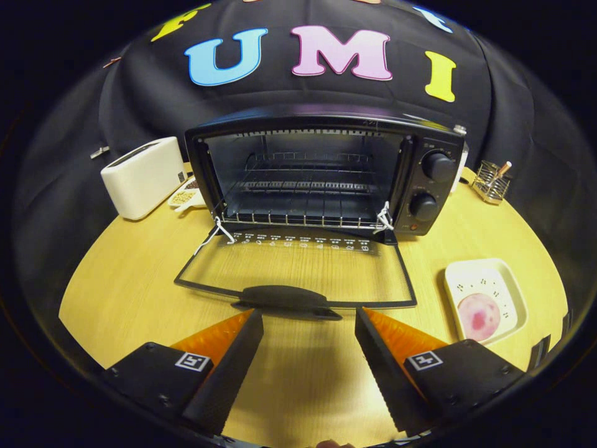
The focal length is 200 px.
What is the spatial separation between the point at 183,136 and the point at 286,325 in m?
0.808

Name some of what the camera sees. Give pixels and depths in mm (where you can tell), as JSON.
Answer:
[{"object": "white toaster", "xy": [144, 177], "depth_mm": 337}, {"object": "wire rack", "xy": [303, 205]}, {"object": "square cream plate", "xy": [511, 292]}, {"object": "black toaster oven", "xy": [430, 180], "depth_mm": 198}, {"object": "wire holder", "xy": [490, 182]}]

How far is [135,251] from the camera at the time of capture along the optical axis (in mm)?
293

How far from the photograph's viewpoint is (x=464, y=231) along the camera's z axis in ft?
0.932

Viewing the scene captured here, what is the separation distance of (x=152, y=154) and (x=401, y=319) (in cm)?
54.9

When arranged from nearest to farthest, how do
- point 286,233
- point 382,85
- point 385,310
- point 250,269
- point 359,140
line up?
point 385,310 < point 250,269 < point 286,233 < point 359,140 < point 382,85

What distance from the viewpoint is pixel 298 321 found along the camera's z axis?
7.73 inches

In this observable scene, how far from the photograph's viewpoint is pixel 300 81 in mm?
528

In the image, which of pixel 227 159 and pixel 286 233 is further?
pixel 286 233

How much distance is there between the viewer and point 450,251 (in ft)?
0.832

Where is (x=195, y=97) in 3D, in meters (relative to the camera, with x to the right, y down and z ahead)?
(-0.384, -0.536, 0.532)

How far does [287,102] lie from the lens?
0.587 m

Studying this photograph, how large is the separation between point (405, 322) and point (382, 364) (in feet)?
0.454

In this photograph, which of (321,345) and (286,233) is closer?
(321,345)

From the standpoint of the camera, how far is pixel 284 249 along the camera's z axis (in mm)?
286

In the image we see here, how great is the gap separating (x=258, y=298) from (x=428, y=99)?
2.982 ft

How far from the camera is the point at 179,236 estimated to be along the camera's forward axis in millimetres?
315

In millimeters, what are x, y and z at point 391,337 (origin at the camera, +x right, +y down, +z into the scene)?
(52, 73, 89)
